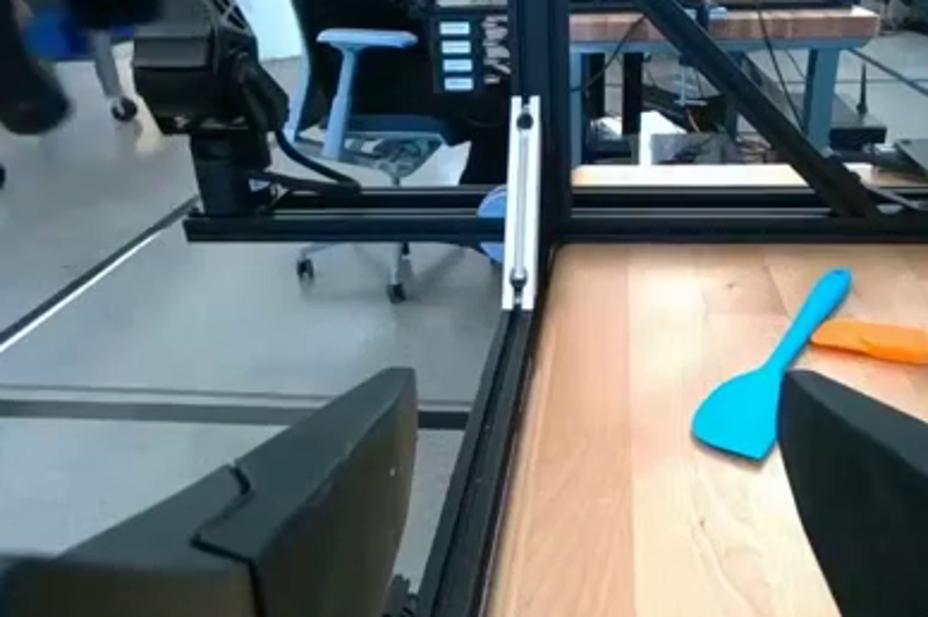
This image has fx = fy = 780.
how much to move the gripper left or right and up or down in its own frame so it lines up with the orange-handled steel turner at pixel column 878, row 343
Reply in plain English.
The sideways and vertical offset from the gripper's axis to the orange-handled steel turner at pixel column 878, row 343 is 0.173 metres right and 0.126 metres down.
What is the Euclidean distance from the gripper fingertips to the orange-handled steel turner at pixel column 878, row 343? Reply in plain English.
The orange-handled steel turner at pixel column 878, row 343 lies roughly 0.351 metres from the fingertips.
